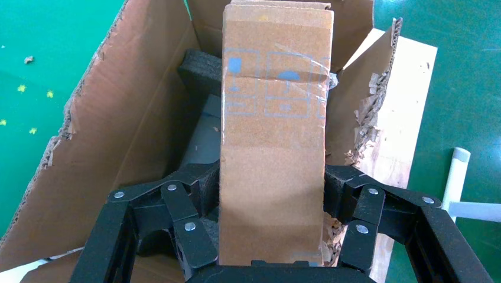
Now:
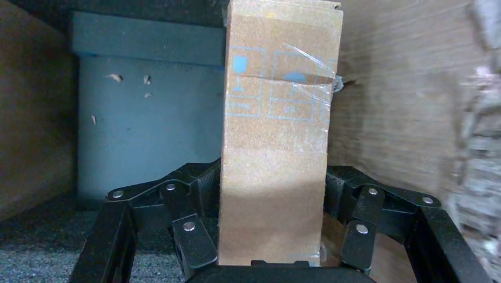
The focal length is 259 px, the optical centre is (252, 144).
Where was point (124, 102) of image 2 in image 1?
[215, 143]
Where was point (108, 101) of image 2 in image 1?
[207, 140]
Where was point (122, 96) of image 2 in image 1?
[215, 140]
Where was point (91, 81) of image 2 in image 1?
[202, 127]
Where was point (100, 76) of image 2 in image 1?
[208, 126]
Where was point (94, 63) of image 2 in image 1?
[207, 119]
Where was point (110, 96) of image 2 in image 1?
[209, 138]
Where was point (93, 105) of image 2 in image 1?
[198, 140]
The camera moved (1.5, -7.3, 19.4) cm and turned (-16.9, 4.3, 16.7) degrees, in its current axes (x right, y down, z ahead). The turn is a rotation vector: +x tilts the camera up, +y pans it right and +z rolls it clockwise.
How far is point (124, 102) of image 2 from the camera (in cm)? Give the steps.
Match in image 1: (215, 143)
Lens distortion: small
Without the rotation = (215, 143) rotated by (16.9, -4.3, -16.7) degrees = (183, 79)
Parallax in x = 183 − 124 = 59 px
Pixels from centre = 183 − 252 = -69 px
Depth = (focal length × move right − pixels from centre × move ahead) / parallax = (259 × 1.5 − (-69) × 19.4) / 59 = (388.5 − (-1338.6)) / 59 = 1727.1 / 59 = 29.3 cm
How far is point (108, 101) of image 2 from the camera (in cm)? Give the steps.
Match in image 1: (207, 140)
Lens distortion: small
Without the rotation = (207, 140) rotated by (16.9, -4.3, -16.7) degrees = (174, 79)
Parallax in x = 174 − 108 = 66 px
Pixels from centre = 174 − 252 = -78 px
Depth = (focal length × move right − pixels from centre × move ahead) / parallax = (259 × 1.5 − (-78) × 19.4) / 66 = (388.5 − (-1513.2)) / 66 = 1901.7 / 66 = 28.8 cm
